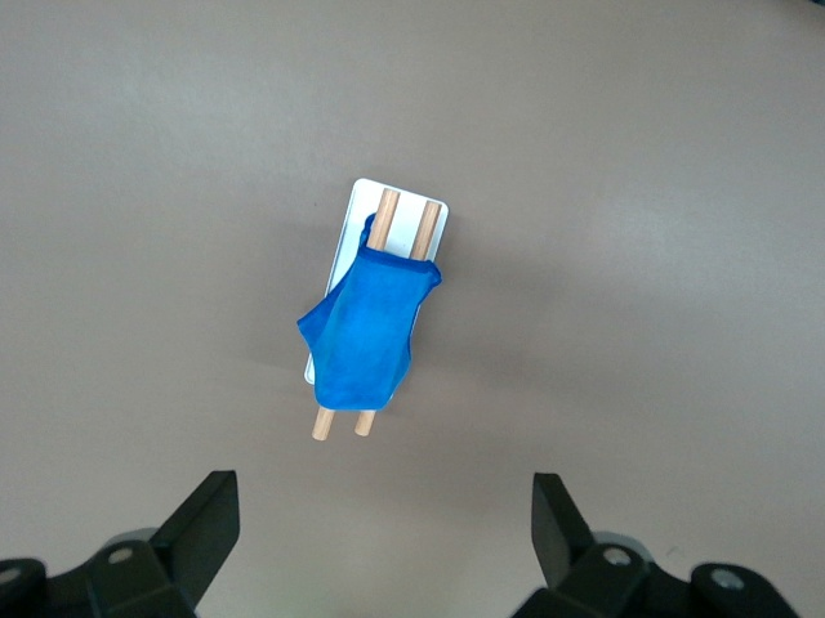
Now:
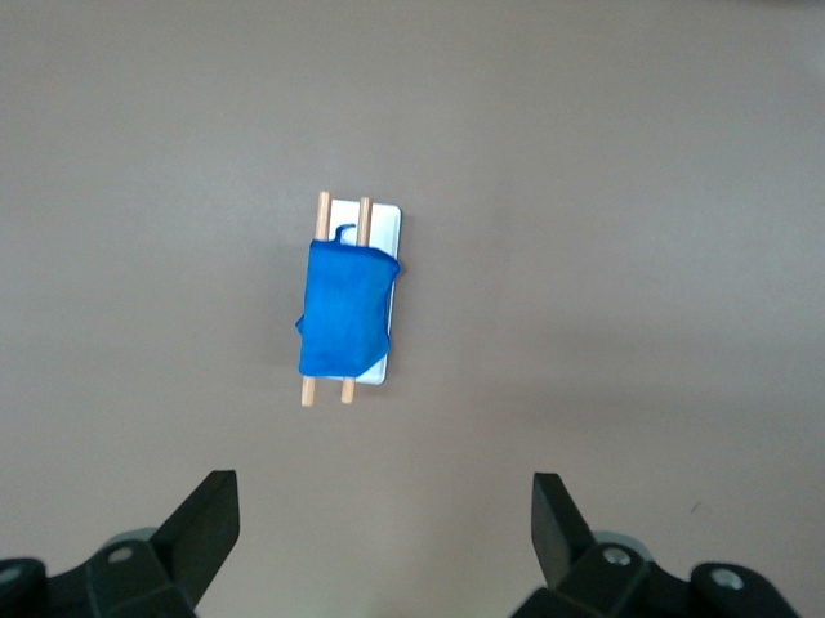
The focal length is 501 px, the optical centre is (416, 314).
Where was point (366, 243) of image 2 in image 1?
[423, 257]
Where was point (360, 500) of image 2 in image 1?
[343, 517]
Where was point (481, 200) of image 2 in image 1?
[540, 212]
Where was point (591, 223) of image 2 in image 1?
[649, 259]
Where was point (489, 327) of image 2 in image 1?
[519, 354]
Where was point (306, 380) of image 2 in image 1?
[323, 412]
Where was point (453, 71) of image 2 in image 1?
[540, 51]
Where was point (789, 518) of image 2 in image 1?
[753, 563]
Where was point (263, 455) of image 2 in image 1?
[237, 460]
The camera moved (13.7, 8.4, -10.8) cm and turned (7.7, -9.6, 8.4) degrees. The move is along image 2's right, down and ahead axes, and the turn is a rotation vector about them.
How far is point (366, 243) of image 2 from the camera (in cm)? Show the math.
Match in image 1: (423, 257)
Lens distortion: small
Corrected for the turn = (423, 257) rotated by (-7.7, 9.6, -8.4) degrees = (504, 318)
Parallax in x = 504 - 366 = 138 px
Pixels from centre = 504 - 416 = 88 px
Depth = (focal length × move right - pixels from centre × move ahead) / parallax = (501 × 13.7 - 88 × (-10.8)) / 138 = (6863.7 - (-950.4)) / 138 = 7814.1 / 138 = 56.6 cm
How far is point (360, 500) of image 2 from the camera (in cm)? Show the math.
Match in image 1: (343, 517)
Lens distortion: small
Corrected for the turn = (343, 517) rotated by (-7.7, 9.6, -8.4) degrees = (463, 602)
Parallax in x = 463 - 360 = 103 px
Pixels from centre = 463 - 416 = 47 px
Depth = (focal length × move right - pixels from centre × move ahead) / parallax = (501 × 13.7 - 47 × (-10.8)) / 103 = (6863.7 - (-507.6)) / 103 = 7371.3 / 103 = 71.6 cm
